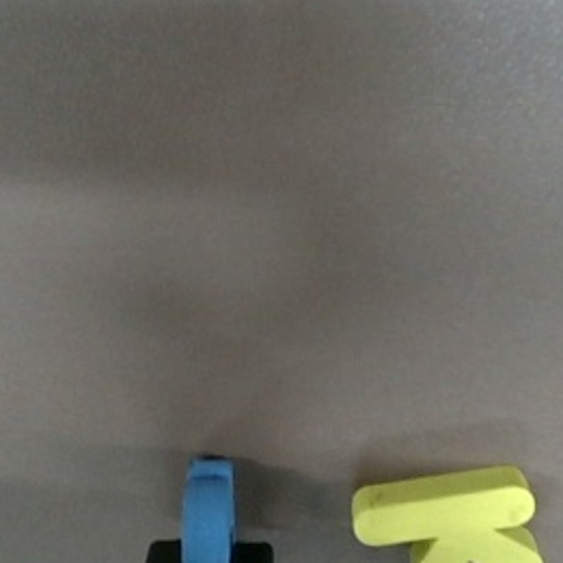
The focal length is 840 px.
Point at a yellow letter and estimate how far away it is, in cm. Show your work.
Location: (445, 529)
Endpoints: (357, 537), (527, 524)
Apparent span = sqrt((527 - 357)**2 + (537 - 524)**2) = 170 px
Physical span ~ 3.1 cm
Distance from the camera = focal length * physical span / apparent span = 840 * 3.1 / 170 = 15.3 cm
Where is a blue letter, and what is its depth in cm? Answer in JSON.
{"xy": [210, 516], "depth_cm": 14.4}
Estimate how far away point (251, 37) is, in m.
0.135
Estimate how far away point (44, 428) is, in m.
0.159
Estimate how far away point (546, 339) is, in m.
0.148
